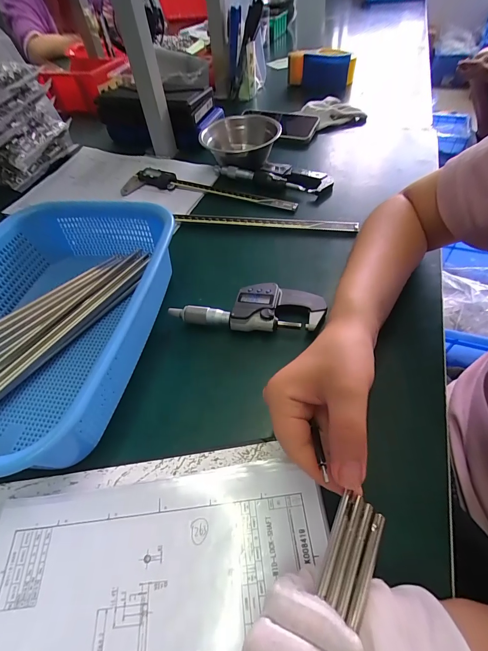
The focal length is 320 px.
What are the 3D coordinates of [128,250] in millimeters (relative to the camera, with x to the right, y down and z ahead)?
(-144, -94, 398)

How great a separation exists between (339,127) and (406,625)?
663 millimetres

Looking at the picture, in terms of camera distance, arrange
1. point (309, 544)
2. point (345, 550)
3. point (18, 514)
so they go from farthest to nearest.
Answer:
point (18, 514)
point (309, 544)
point (345, 550)

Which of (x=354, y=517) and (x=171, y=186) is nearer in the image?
(x=354, y=517)

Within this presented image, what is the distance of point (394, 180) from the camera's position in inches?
19.04

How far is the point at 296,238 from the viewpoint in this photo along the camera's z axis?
1.345 feet

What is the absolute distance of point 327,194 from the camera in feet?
1.498

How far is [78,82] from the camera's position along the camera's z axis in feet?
2.071

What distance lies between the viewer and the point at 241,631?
174mm

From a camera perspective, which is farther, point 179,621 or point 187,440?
point 187,440

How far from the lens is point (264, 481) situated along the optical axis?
21.7cm

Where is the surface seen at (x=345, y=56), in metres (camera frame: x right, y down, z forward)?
(0.203, -0.536, 0.635)

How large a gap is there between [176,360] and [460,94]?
2.654 meters

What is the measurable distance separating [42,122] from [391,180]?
56.9 cm

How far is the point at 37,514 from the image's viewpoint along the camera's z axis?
0.215 metres

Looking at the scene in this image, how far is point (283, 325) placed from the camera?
314mm

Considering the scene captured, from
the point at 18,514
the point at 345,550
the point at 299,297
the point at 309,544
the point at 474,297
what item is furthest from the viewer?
the point at 474,297

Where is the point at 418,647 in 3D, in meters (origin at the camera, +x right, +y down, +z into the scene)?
(0.075, 0.139, 0.137)

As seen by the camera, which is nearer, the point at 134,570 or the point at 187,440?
the point at 134,570

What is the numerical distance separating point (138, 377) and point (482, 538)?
0.338 m

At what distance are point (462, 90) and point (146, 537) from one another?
9.218 ft

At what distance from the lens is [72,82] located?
2.009 ft

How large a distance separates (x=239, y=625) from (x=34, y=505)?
15.3 centimetres
